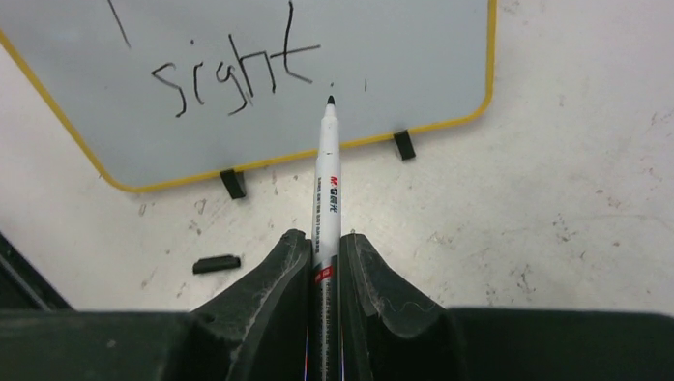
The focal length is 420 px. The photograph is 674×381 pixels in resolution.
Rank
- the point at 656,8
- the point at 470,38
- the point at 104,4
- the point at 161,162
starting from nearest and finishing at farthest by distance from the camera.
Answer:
the point at 104,4, the point at 470,38, the point at 161,162, the point at 656,8

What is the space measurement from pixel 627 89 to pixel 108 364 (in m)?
0.465

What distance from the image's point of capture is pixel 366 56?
12.61 inches

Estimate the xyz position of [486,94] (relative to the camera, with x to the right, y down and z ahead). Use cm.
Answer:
(12.7, -8.2, 35.5)

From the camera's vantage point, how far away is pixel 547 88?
392 mm

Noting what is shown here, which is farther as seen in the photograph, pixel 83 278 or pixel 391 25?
pixel 83 278

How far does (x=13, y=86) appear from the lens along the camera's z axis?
46.1 centimetres

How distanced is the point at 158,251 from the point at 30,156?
0.187 m

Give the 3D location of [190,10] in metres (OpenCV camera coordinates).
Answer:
(-0.100, -0.124, 0.284)

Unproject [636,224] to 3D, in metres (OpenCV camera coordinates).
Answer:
(0.252, 0.029, 0.352)

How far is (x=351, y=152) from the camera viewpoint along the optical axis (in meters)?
0.396

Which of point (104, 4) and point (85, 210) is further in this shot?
point (85, 210)

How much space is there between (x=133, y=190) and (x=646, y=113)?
0.471 meters

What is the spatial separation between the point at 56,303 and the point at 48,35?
247mm

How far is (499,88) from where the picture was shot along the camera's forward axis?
397 mm

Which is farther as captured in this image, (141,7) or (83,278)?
(83,278)

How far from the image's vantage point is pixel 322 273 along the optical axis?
5.01 inches

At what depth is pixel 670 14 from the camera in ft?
1.305

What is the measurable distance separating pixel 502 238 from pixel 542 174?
0.225ft

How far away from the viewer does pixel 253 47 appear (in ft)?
1.008

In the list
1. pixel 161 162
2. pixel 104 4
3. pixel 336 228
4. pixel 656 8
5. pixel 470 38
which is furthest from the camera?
pixel 656 8

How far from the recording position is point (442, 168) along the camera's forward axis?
1.256 feet

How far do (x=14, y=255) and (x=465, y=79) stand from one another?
0.457 m
